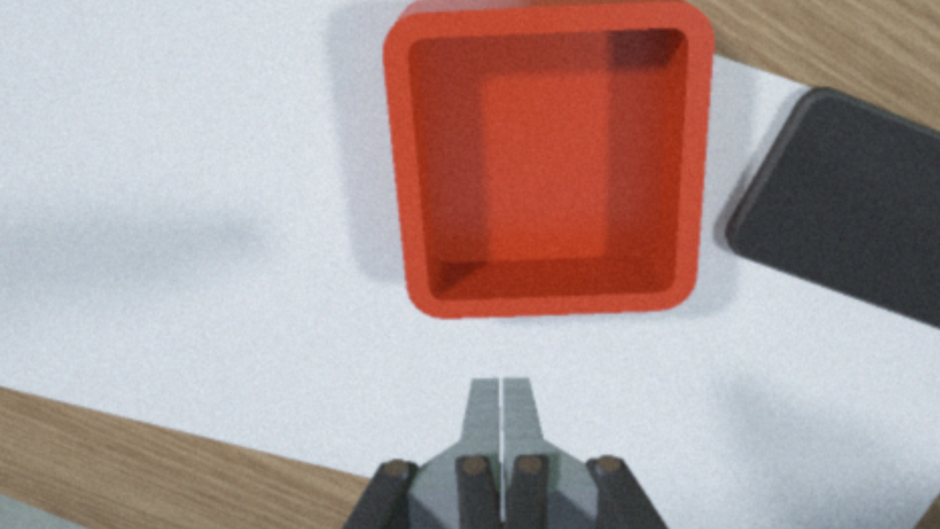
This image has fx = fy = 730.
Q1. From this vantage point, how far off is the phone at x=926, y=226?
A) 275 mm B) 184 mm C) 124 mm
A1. A) 275 mm

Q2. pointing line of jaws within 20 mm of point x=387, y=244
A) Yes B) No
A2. B) No

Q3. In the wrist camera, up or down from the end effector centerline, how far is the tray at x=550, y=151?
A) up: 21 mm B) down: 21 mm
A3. A) up: 21 mm

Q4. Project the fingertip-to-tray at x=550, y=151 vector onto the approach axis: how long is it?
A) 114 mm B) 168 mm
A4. A) 114 mm

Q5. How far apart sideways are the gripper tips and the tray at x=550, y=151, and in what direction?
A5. Right: 20 mm.

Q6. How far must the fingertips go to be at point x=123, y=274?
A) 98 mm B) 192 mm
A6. B) 192 mm

